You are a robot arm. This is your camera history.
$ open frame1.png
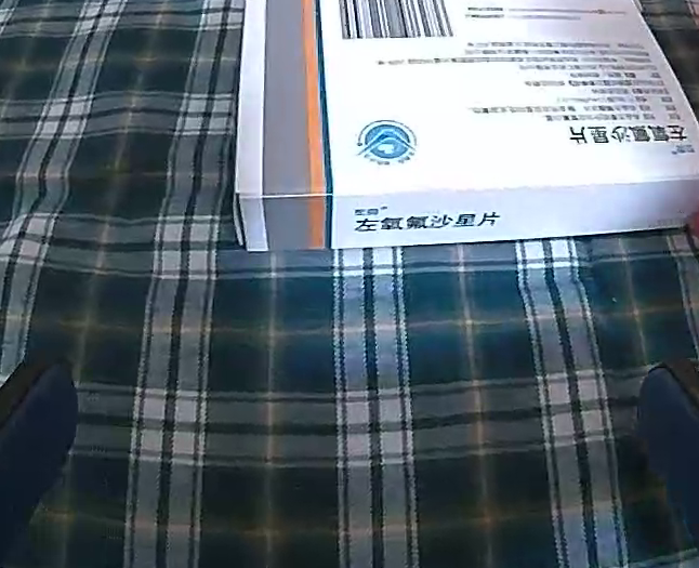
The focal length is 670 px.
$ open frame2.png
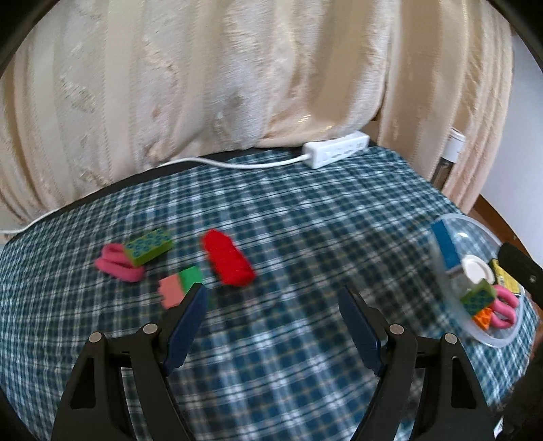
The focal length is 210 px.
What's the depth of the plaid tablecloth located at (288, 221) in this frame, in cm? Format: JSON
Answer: {"estimate_cm": 27.5}
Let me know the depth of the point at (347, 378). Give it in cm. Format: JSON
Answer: {"estimate_cm": 14.0}
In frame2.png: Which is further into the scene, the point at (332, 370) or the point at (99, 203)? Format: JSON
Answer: {"estimate": "point at (99, 203)"}
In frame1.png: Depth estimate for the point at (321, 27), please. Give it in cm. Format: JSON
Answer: {"estimate_cm": 14.1}
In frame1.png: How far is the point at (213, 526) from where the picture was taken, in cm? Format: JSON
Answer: {"estimate_cm": 11.4}
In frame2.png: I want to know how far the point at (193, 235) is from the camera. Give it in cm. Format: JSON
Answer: {"estimate_cm": 25.7}
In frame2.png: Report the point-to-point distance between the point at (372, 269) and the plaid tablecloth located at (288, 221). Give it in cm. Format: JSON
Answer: {"estimate_cm": 12.3}
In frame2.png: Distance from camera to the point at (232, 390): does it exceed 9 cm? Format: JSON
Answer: {"estimate": true}
